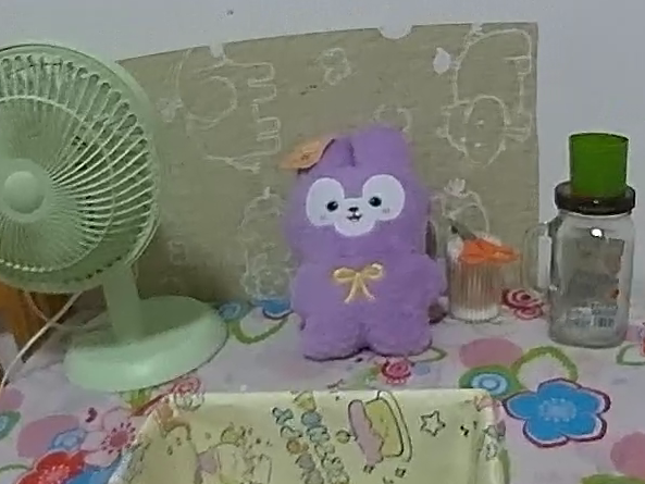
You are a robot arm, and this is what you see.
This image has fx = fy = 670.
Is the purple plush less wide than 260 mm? Yes
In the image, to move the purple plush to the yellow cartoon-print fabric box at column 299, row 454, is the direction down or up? Down
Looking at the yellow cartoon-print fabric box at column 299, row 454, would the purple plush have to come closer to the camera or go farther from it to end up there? Closer
